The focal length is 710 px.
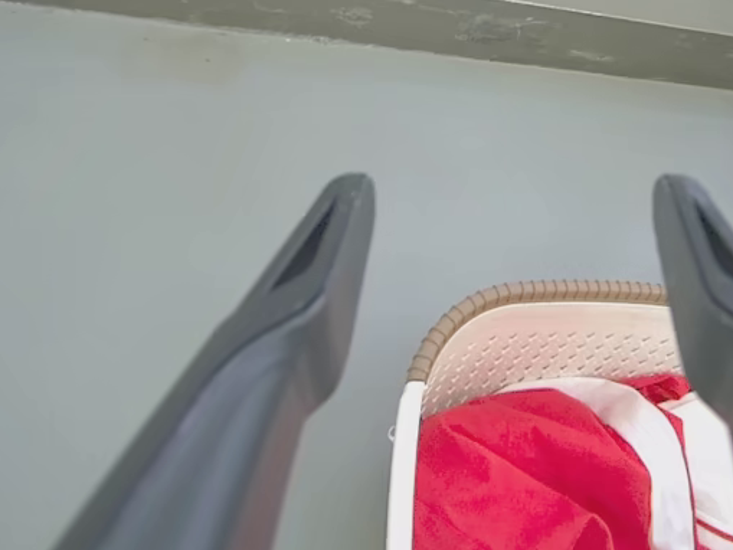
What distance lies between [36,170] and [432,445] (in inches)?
12.66

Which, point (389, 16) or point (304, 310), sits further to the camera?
point (389, 16)

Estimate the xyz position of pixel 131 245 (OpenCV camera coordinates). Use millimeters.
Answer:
(-151, -22, 494)

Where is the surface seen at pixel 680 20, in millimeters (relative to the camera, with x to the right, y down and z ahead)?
(278, -224, 571)

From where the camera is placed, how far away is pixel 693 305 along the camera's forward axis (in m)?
0.083

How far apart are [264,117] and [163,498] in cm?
50.4

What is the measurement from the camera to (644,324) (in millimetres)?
401

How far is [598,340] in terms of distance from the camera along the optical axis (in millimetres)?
411

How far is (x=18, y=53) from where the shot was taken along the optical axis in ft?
1.777

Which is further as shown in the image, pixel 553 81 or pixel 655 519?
pixel 553 81

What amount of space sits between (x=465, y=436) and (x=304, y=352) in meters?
0.331

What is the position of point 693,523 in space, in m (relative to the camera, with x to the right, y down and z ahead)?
(0.186, 0.143, 0.403)

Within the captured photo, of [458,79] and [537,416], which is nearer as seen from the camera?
[537,416]

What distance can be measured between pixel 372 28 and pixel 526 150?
165 mm

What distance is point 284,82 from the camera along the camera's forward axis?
566 millimetres

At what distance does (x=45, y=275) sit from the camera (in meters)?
0.479

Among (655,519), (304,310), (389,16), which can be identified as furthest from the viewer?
(389,16)

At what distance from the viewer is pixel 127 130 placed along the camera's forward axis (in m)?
0.529

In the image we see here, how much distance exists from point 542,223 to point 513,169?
0.053 m

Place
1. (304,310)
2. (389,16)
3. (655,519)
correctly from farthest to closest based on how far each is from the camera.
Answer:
(389,16) > (655,519) > (304,310)

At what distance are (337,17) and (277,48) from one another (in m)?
0.056

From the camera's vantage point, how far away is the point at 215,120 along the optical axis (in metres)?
0.542

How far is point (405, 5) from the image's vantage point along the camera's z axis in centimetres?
55.3
